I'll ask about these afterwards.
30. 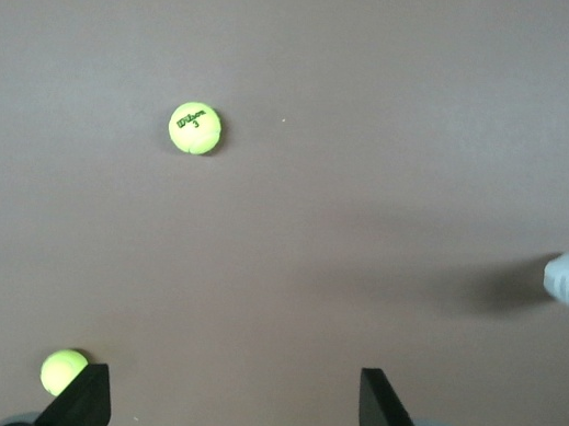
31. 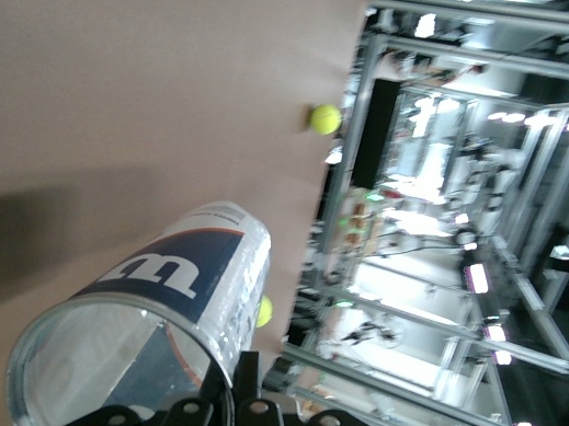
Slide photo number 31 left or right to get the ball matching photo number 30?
left

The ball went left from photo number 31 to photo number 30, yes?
yes

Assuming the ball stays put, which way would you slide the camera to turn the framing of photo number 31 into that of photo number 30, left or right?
right

